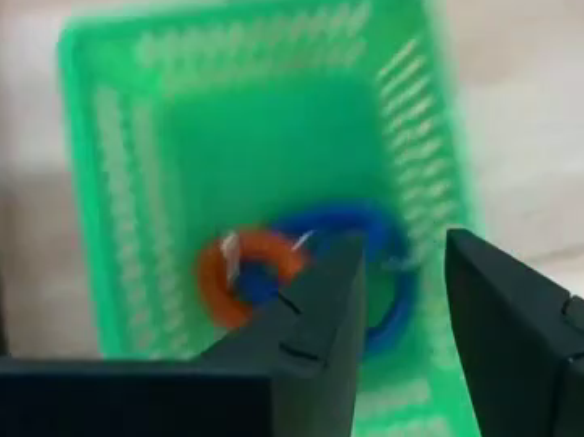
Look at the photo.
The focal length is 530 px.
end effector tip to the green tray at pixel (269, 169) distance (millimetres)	114
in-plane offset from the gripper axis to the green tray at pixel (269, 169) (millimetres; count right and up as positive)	(-47, -22)
